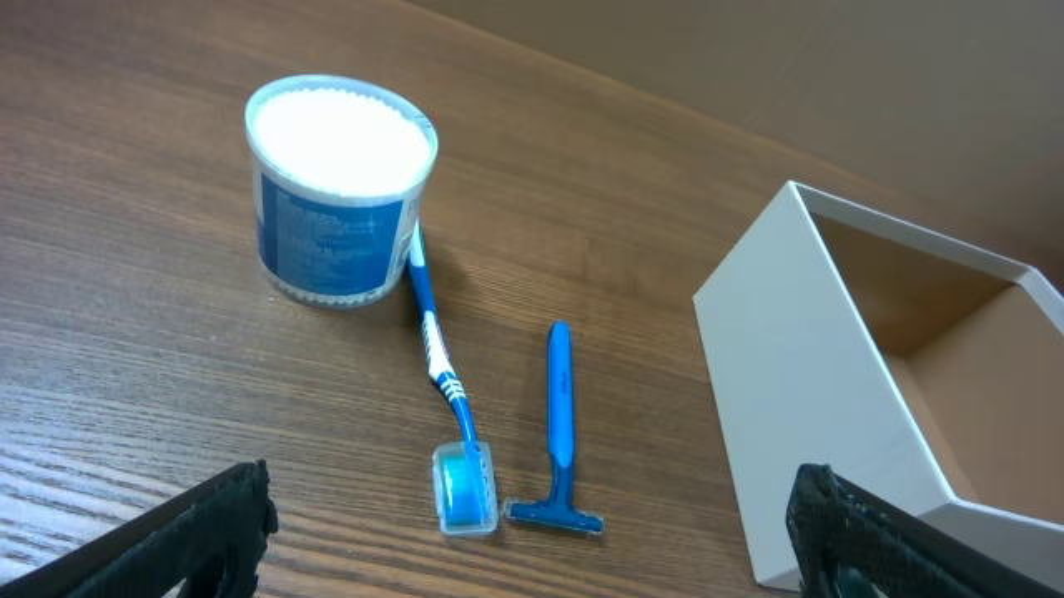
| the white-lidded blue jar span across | 6.9 cm |
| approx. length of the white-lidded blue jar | 10.7 cm |
